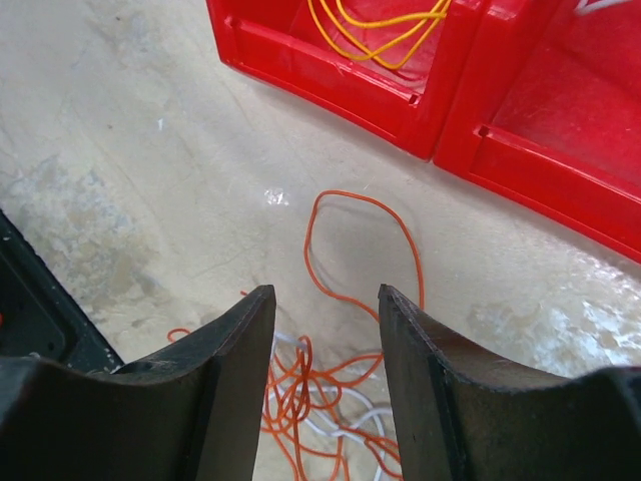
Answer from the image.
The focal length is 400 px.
When the spot at pixel (456, 292) and the spot at pixel (101, 172) are compared by camera distance, the farther is the spot at pixel (101, 172).
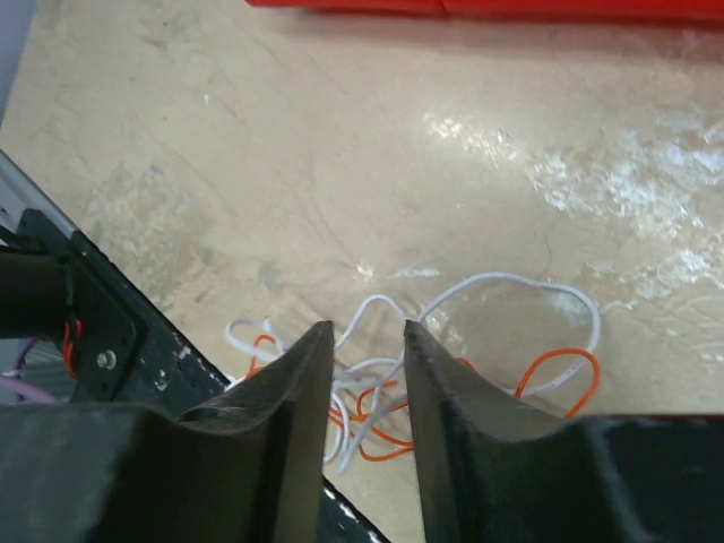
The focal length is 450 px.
When the spot at pixel (35, 318) and the spot at pixel (44, 183) are compared by camera distance, the farther is the spot at pixel (44, 183).
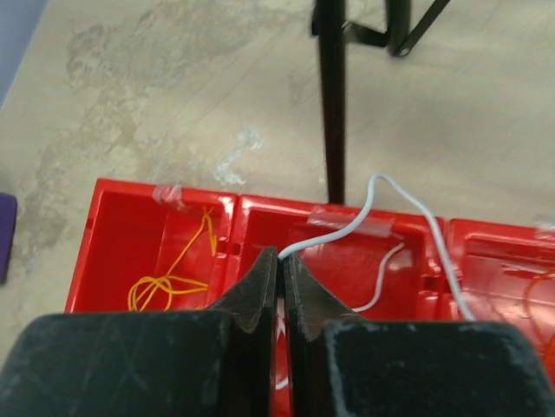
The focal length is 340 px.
When the spot at pixel (405, 152) and the spot at pixel (9, 123) are compared by camera distance, the farther is the spot at pixel (9, 123).
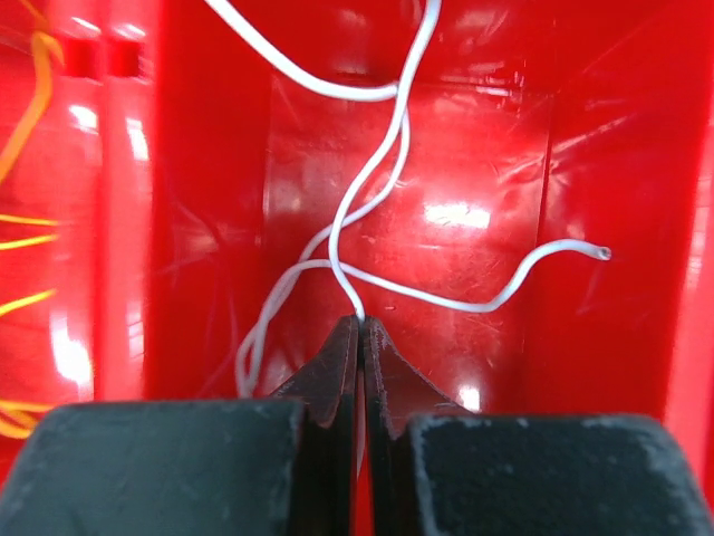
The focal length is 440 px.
When the spot at pixel (543, 94) and the spot at pixel (435, 42) are compared by camera distance, the farther is the spot at pixel (543, 94).
